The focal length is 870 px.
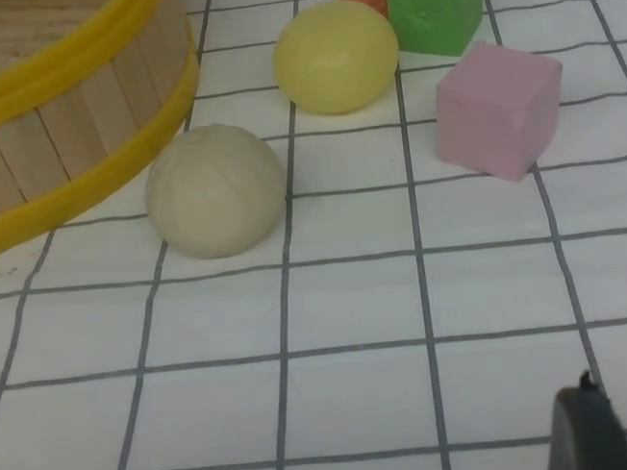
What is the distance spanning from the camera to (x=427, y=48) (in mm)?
430

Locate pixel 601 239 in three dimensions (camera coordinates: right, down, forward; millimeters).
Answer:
(107, 2, 321)

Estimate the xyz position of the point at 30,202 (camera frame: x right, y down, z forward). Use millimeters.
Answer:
(-116, -13, 362)

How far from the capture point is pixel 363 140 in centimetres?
38.8

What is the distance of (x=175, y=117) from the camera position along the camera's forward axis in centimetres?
41.2

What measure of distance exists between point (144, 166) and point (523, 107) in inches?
6.84

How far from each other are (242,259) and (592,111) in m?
0.165

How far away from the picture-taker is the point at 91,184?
1.240 ft

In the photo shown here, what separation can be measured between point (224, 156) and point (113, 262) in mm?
64

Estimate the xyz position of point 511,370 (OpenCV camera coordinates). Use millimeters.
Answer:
(65, 45, 286)

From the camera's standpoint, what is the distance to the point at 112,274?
1.134 feet

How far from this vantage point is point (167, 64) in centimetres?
39.9

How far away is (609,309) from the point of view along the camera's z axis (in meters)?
0.298

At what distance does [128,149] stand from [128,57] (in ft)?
0.136

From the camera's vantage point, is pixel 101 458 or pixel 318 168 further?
pixel 318 168

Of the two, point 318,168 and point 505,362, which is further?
point 318,168

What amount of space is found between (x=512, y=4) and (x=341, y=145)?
0.137 m

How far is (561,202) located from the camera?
33.9 centimetres

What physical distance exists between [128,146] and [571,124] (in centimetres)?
19.3

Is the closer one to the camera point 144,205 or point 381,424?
point 381,424

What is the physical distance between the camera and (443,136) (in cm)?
35.2
